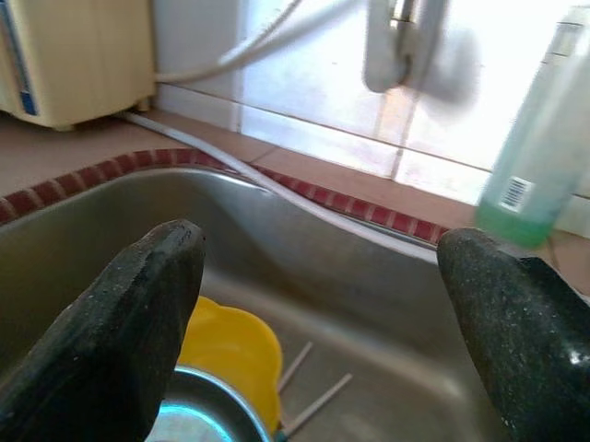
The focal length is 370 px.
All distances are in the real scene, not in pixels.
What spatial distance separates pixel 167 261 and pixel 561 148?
29.3 cm

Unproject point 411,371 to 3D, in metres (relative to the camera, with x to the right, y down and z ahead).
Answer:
(0.111, 0.147, 0.339)

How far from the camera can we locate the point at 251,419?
23.6 cm

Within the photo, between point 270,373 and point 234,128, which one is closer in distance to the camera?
point 270,373

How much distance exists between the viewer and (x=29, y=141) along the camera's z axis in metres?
0.351

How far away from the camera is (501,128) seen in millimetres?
327

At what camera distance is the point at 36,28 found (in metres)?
0.295

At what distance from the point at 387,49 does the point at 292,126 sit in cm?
16.0

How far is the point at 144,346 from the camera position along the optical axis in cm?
6.3

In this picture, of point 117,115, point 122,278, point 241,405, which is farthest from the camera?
point 117,115

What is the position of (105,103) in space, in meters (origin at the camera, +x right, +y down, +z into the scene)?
(-0.193, -0.114, 0.372)

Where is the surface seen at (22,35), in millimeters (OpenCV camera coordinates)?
(-218, -144, 292)

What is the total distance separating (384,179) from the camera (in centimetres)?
38.5

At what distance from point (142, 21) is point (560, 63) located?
39.6 cm

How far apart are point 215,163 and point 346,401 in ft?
0.840

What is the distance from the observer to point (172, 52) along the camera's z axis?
0.431 metres

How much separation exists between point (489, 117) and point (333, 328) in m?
0.247

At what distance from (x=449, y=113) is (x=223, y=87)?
0.248 metres

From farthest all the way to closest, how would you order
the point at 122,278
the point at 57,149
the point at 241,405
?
the point at 57,149 → the point at 241,405 → the point at 122,278

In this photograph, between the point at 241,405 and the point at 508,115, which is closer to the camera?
the point at 241,405

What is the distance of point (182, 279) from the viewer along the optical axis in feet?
0.262

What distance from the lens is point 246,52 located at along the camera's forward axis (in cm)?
39.4

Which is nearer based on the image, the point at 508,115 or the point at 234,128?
the point at 508,115
